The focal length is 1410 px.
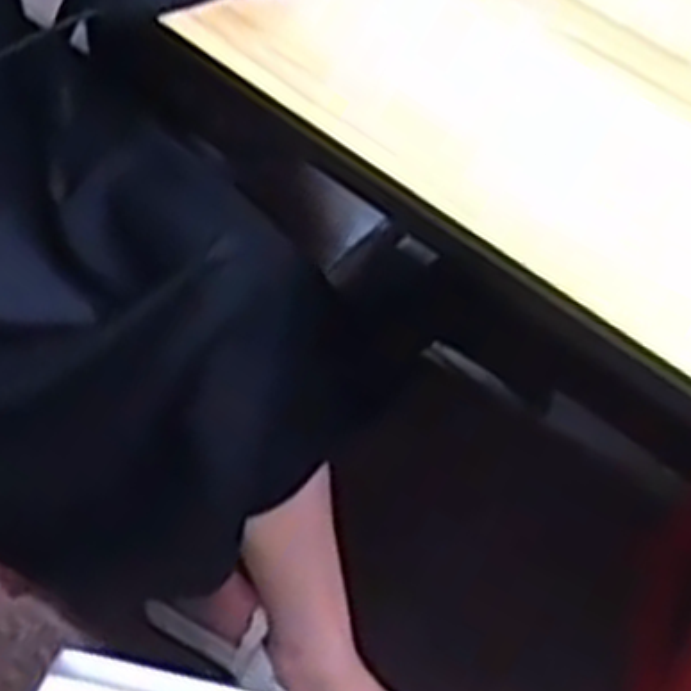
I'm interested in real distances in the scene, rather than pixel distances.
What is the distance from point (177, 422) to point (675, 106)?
0.44 m

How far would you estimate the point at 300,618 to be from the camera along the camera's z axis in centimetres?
114.4

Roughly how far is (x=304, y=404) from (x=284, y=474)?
0.241 feet

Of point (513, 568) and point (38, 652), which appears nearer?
point (38, 652)

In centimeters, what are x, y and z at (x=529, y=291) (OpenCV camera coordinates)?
(11.3, -3.3, 86.0)

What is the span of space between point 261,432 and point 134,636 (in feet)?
1.20

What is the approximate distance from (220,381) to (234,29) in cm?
26.7

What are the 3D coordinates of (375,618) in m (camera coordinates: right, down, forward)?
(0.025, 0.225, 1.168)

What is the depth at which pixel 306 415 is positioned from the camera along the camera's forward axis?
43.47 inches

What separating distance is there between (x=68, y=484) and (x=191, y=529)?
0.375 ft

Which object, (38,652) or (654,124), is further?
(654,124)

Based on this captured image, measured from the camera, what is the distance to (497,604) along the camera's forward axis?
118.7 centimetres

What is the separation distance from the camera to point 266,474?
1143mm

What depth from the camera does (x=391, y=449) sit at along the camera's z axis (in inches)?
44.64

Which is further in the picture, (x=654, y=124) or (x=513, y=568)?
(x=513, y=568)

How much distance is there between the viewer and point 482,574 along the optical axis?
3.874ft

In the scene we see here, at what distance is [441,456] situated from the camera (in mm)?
1150

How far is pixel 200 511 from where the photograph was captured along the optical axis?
3.853ft

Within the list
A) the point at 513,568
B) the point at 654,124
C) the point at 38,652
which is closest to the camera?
the point at 38,652

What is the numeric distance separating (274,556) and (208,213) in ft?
0.94

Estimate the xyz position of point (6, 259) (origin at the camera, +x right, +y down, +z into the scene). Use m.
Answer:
(-0.240, -0.061, 1.008)

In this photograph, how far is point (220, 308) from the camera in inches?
39.67

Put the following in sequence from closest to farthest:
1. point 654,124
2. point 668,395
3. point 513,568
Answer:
point 668,395 < point 654,124 < point 513,568
